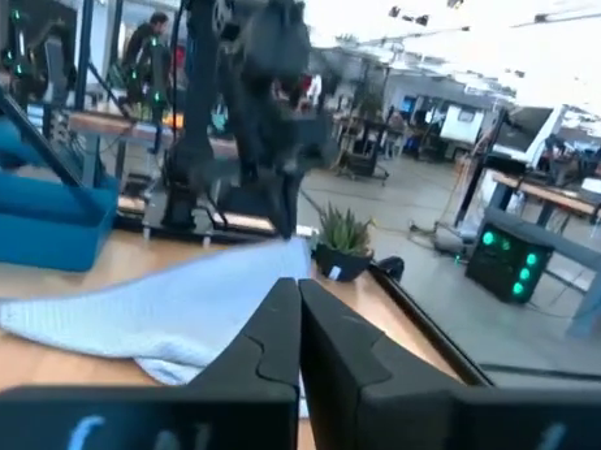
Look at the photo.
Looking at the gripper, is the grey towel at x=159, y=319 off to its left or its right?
left
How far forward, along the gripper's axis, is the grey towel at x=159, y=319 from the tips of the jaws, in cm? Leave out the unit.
32.3
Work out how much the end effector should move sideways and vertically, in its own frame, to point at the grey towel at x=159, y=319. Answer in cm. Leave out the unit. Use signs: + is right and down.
(-11.0, 20.6)
